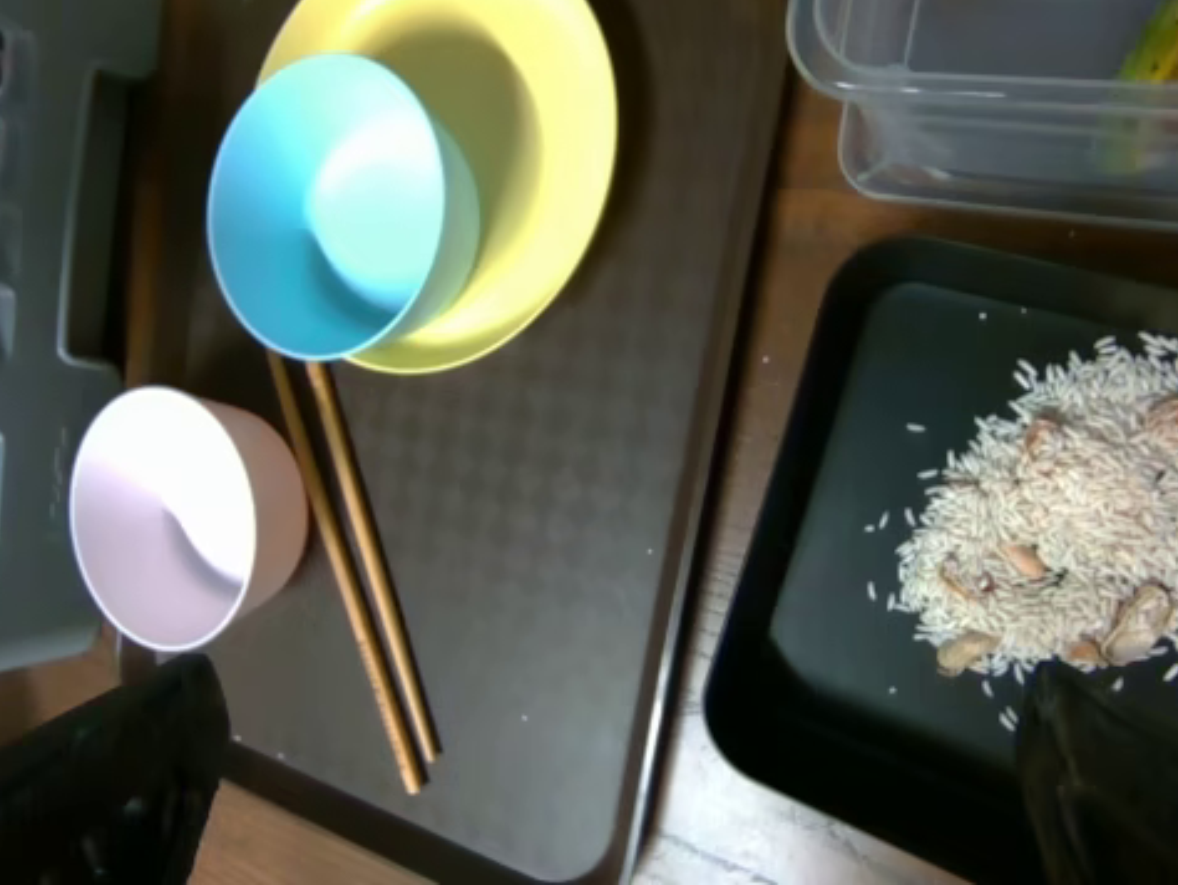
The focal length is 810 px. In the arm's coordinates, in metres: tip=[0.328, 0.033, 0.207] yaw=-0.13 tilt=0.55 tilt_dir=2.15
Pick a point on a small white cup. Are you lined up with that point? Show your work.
Small white cup: pixel (190, 515)
Spot straight below the gripper: (831, 517)
Error right in the picture ≈ -0.319 m
Error up in the picture ≈ -0.016 m
Picture right, in the arm's axes = (cos(yaw), sin(yaw)) = (cos(-0.13), sin(-0.13)) = (0.992, -0.130)
Picture up, in the arm's axes = (-sin(yaw), cos(yaw)) = (0.130, 0.992)
Move = error right × picture right + error up × picture up = -0.319 × (0.992, -0.130) + (-0.016) × (0.130, 0.992) = (-0.319, 0.026) m
New position = tip + move = (0.328, 0.033) + (-0.319, 0.026) = (0.009, 0.059) m
Length of the move = √((-0.319)² + 0.026²) = 0.320 m
Lined up (within 0.02 m)? 0.320 ≥ 0.02, so no
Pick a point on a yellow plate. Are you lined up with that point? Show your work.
Yellow plate: pixel (495, 50)
Spot straight below the gripper: (831, 517)
Error right in the picture ≈ -0.138 m
Error up in the picture ≈ 0.188 m
Picture right, in the arm's axes = (cos(yaw), sin(yaw)) = (cos(-0.13), sin(-0.13)) = (0.992, -0.130)
Picture up, in the arm's axes = (-sin(yaw), cos(yaw)) = (0.130, 0.992)
Move = error right × picture right + error up × picture up = -0.138 × (0.992, -0.130) + 0.188 × (0.130, 0.992) = (-0.112, 0.204) m
New position = tip + move = (0.328, 0.033) + (-0.112, 0.204) = (0.216, 0.237) m
Length of the move = √((-0.112)² + 0.204²) = 0.233 m
Lined up (within 0.02 m)? 0.233 ≥ 0.02, so no
